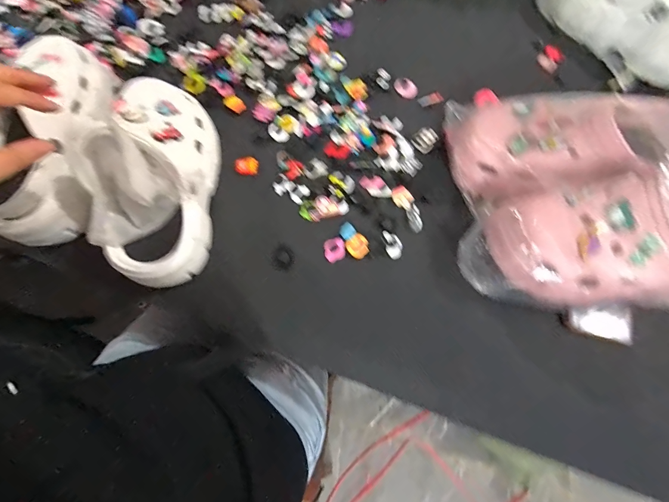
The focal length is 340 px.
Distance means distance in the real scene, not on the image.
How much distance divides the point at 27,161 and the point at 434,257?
0.43 metres

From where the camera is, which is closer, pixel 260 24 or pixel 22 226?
pixel 22 226

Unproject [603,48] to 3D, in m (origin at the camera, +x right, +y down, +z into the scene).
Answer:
(0.391, -0.294, 0.499)

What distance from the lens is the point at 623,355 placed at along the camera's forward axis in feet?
1.18

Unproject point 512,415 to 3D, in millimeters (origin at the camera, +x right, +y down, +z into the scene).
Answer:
(186, 171, 358)

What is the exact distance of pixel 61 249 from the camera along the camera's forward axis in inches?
15.80

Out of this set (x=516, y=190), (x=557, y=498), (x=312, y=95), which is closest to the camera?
(x=516, y=190)

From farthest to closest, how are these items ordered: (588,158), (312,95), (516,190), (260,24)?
(260,24), (312,95), (516,190), (588,158)

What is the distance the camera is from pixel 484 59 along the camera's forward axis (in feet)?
1.75

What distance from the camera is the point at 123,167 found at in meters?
0.30

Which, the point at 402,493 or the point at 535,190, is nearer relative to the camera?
the point at 535,190

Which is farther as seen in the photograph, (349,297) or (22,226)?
(349,297)

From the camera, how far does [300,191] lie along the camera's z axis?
1.428 ft

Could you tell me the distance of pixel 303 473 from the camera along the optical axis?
0.45 meters

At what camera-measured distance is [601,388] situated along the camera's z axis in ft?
1.18

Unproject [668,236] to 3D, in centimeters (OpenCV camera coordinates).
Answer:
(29.1, -1.2, 29.9)

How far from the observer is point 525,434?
350 mm

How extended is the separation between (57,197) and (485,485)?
3.961 feet

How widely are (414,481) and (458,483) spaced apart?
127 millimetres

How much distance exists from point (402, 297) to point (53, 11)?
2.256ft

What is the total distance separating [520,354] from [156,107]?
0.49m

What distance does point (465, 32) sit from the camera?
0.54 m

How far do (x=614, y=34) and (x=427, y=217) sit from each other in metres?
0.37
